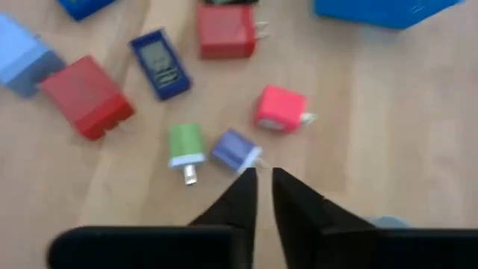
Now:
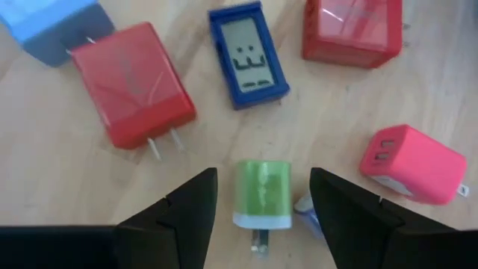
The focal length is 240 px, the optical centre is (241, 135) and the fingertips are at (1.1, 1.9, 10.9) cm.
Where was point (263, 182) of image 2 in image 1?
[183, 136]
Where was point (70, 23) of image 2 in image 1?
[34, 67]
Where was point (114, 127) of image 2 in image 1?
[79, 122]
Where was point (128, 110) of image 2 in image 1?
[86, 111]
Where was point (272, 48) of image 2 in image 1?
[178, 57]
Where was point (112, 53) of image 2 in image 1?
[68, 79]
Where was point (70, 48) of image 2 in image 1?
[37, 82]
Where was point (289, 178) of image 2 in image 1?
[200, 131]
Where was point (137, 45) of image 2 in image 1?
[84, 72]
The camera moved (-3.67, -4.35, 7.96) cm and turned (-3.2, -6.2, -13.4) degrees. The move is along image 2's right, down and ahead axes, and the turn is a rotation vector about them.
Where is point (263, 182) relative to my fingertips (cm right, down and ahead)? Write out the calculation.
In image 1: (183, 136)
Lens distortion: small
Without the rotation = (183, 136) rotated by (3.2, 6.2, 13.4) degrees = (212, 113)
Disparity in y = 113 - 182 = -69 px
Pixels from centre = 113 - 135 = -22 px
Depth = (focal length * move down - pixels from centre * move ahead) / disparity = (240 * (-4.35) - (-22) * 7.96) / (-69) = (-1044 - (-175.12)) / (-69) = -868.88 / (-69) = 12.6 cm
Right of the camera = (x - centre x) * depth / focal length = (263 - 241) * 12.6 / 240 = 1.2 cm
Down from the camera = (y - centre y) * depth / focal length = (182 - 135) * 12.6 / 240 = 2.5 cm
From the fingertips = (right, down, depth) - fingertips = (1.2, 2.5, 12.6) - (1.1, 1.9, 10.9) = (0.1, 0.6, 1.7) cm
Is that point where the fingertips would close? maybe
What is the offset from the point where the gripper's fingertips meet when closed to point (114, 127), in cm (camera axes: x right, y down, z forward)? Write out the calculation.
In image 1: (79, 122)
Lens distortion: small
Without the rotation = (79, 122) rotated by (3.2, 6.2, 13.4) degrees = (121, 77)
Disparity in y = 77 - 127 = -50 px
Pixels from centre = 77 - 135 = -58 px
Depth = (focal length * move down - pixels from centre * move ahead) / disparity = (240 * (-4.35) - (-58) * 7.96) / (-50) = (-1044 - (-461.68)) / (-50) = -582.32 / (-50) = 11.6 cm
Right of the camera = (x - centre x) * depth / focal length = (114 - 241) * 11.6 / 240 = -6.1 cm
Down from the camera = (y - centre y) * depth / focal length = (127 - 135) * 11.6 / 240 = -0.4 cm
From the fingertips = (right, down, depth) - fingertips = (-6.1, -0.4, 11.6) - (1.1, 1.9, 10.9) = (-7.2, -2.3, 0.7) cm
Is that point where the fingertips would close? no
